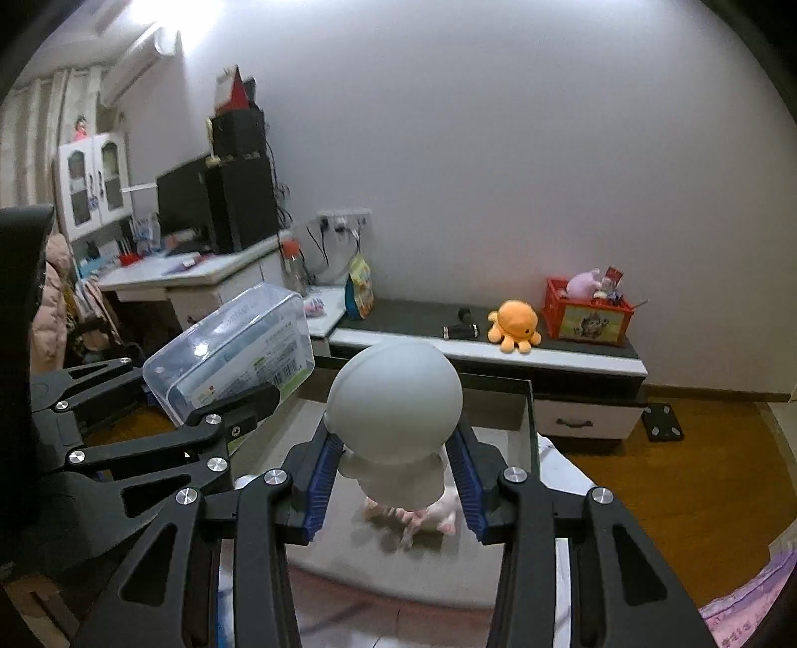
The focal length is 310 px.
- narrower than 0.072 m, the white round-headed figurine? Return a boolean.
- True
- Work out how far the white round-headed figurine is from the camera's viewpoint. Tell me briefly.
- It's about 0.088 m away.
